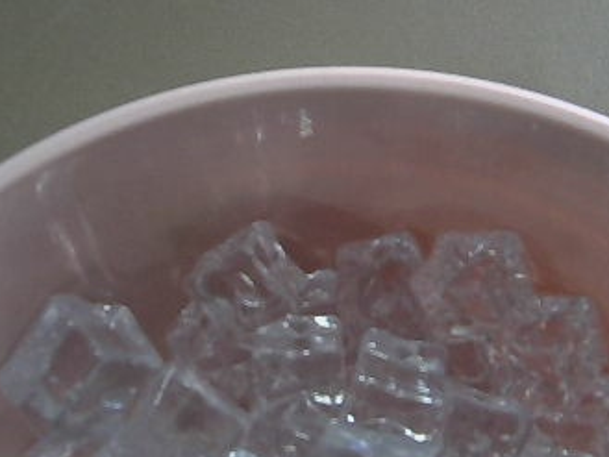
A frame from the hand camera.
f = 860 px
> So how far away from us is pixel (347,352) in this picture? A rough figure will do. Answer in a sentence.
Measured from the camera, pixel (347,352) is 7 inches away.
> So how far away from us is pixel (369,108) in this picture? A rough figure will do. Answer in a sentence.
Measured from the camera, pixel (369,108) is 5 inches away.
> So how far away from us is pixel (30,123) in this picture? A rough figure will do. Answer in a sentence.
Measured from the camera, pixel (30,123) is 9 inches away.
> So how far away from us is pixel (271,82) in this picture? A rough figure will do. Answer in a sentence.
Measured from the camera, pixel (271,82) is 5 inches away.
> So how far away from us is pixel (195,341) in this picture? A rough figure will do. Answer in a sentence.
Measured from the camera, pixel (195,341) is 8 inches away.
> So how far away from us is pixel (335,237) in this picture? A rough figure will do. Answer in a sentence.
Measured from the camera, pixel (335,237) is 8 inches away.
